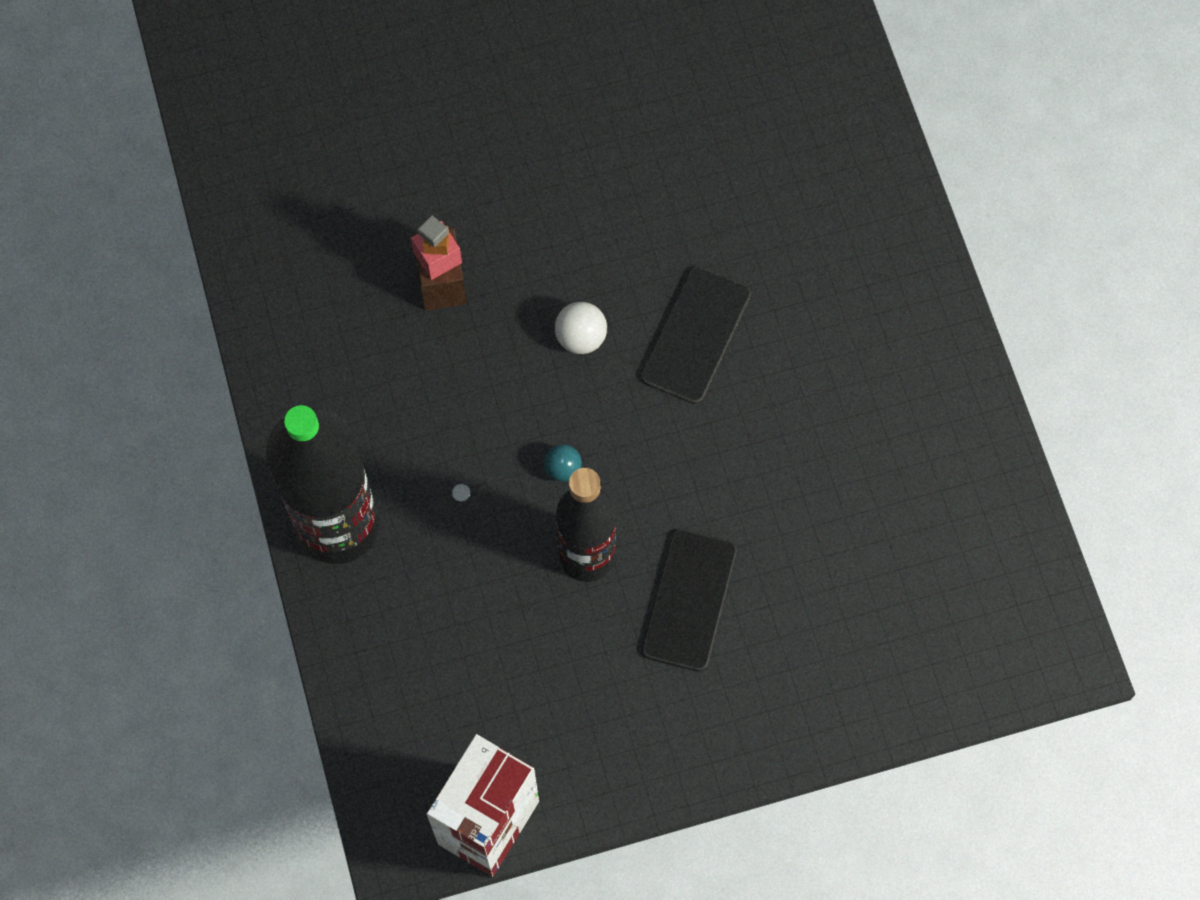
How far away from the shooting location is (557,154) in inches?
103.15

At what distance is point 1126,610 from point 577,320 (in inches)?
38.78

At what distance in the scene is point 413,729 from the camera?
7.840ft

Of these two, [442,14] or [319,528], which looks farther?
[442,14]

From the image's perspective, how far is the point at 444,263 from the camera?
247.5 centimetres

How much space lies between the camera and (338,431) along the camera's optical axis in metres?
2.23

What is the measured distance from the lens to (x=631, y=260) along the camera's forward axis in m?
2.57

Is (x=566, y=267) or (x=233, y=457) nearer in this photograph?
(x=566, y=267)

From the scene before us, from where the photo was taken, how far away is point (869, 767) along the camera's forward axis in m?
2.37

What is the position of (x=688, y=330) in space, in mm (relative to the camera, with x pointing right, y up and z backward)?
(97, 131, -2535)

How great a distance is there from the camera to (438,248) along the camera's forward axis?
8.028 ft

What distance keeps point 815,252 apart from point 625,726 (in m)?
0.58

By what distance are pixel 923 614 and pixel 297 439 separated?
2.288ft

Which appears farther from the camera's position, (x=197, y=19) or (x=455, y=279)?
(x=197, y=19)

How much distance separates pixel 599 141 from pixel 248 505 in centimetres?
80.4

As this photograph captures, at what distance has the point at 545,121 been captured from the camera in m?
2.63

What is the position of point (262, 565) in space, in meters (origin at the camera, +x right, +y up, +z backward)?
(-0.451, -0.154, -3.087)
